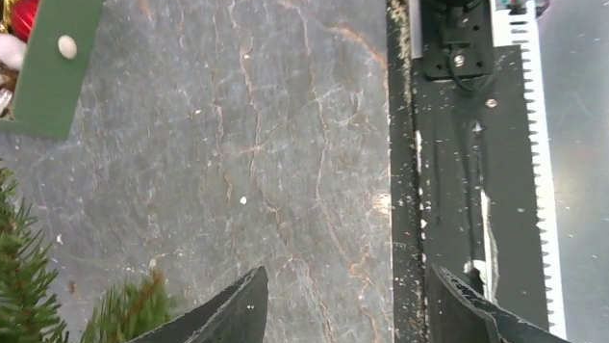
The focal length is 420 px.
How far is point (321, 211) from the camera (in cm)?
42.0
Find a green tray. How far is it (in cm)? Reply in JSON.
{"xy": [69, 11], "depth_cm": 42.8}
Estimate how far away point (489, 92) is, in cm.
41.8
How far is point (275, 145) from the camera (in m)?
0.43
